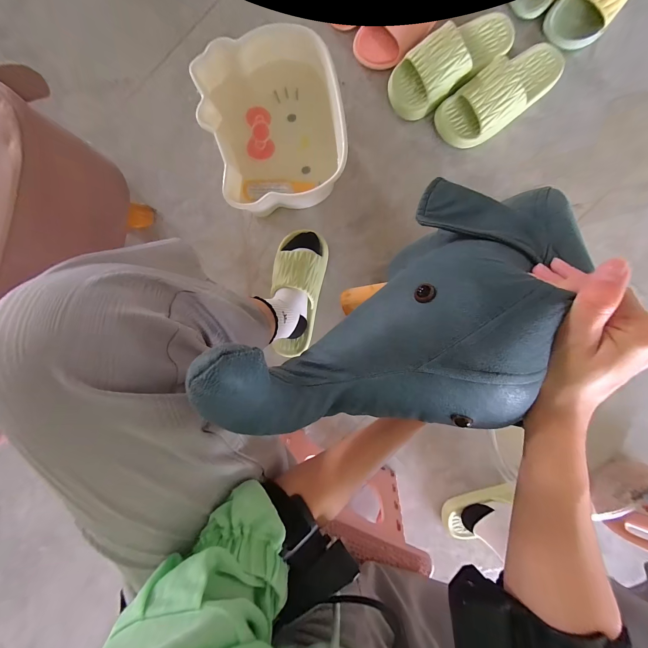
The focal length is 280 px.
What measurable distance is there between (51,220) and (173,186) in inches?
9.96

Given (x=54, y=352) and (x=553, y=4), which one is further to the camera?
(x=553, y=4)

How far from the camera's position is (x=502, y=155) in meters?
0.545

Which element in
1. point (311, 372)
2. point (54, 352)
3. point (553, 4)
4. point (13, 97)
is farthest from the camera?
point (553, 4)

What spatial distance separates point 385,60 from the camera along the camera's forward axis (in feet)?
1.738

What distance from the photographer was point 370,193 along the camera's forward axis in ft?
1.837

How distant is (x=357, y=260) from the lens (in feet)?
1.876

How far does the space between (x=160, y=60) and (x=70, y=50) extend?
0.552 feet

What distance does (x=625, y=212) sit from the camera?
54.5cm

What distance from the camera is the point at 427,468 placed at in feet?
1.985

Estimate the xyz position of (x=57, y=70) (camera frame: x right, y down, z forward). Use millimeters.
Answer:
(-521, -496, 542)

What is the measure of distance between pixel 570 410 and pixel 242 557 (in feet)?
0.790

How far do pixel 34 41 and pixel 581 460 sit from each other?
3.401 feet

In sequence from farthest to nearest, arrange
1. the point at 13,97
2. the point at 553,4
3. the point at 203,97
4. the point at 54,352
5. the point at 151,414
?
the point at 553,4 → the point at 203,97 → the point at 13,97 → the point at 151,414 → the point at 54,352

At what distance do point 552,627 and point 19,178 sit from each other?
2.083 ft

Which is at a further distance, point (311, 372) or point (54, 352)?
point (311, 372)

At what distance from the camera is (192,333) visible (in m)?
0.191

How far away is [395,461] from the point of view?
61.4 cm

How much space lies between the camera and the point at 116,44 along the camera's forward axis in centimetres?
55.8

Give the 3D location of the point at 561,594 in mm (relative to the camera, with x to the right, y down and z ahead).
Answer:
(150, 171, 176)

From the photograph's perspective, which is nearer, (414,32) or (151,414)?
(151,414)

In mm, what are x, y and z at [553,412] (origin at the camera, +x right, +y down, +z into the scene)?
(149, 58, 180)

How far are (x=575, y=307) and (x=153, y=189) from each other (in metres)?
0.688
